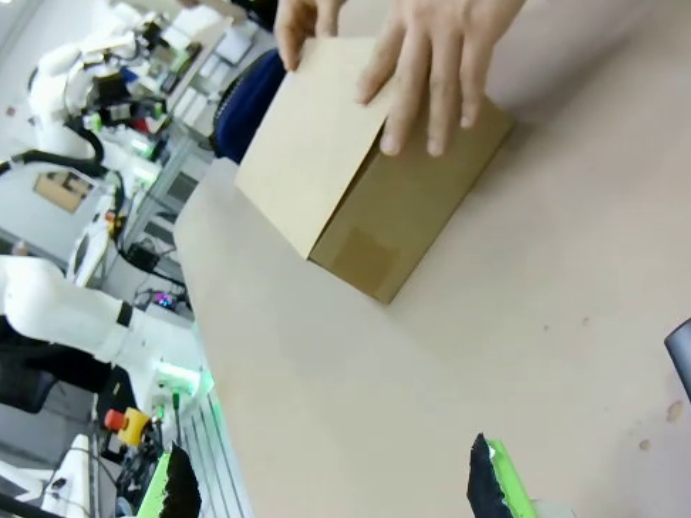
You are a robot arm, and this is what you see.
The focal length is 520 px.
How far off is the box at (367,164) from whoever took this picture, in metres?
Approximately 0.368 m.
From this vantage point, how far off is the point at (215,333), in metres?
The point at (215,333) sits about 0.645 m away.
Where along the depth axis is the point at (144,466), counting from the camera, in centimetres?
Maybe 91.4 cm.
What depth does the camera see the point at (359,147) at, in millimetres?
I'd say 372 mm.
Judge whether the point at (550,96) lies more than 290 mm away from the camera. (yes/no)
Yes
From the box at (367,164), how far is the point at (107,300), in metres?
They're about 0.631 m apart.
